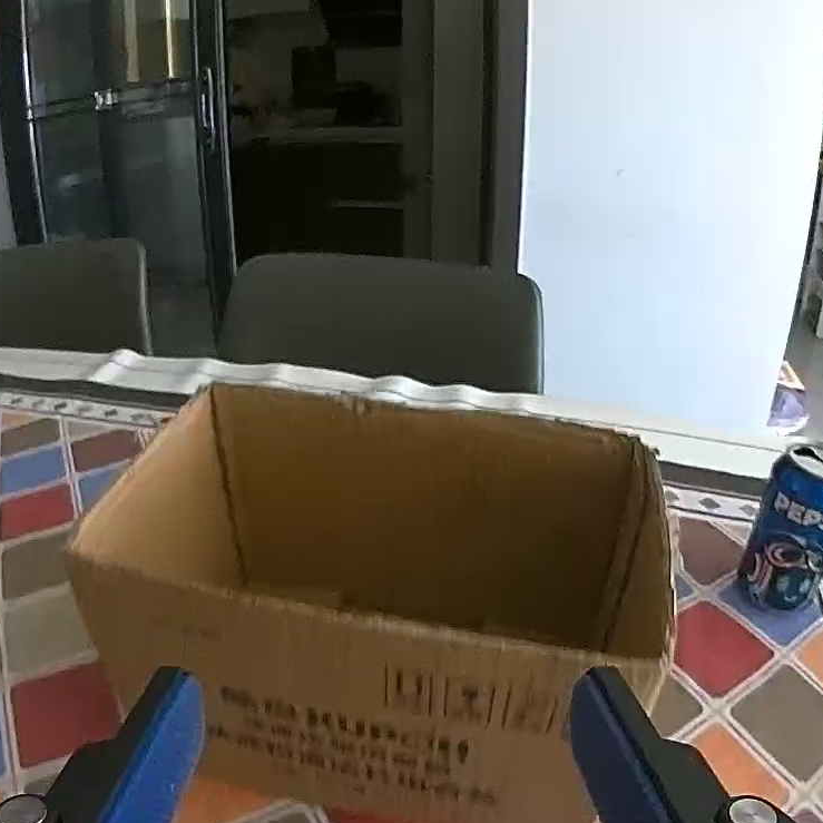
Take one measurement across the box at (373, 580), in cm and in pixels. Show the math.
Actual size ~ 19.6 cm
Edge pixels: (327, 804), (409, 407)
Size in pixels = sqrt((409 - 327)**2 + (804 - 407)**2) = 405 px
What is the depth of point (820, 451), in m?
0.39
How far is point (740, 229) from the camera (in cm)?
116.9
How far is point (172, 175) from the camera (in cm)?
158.8
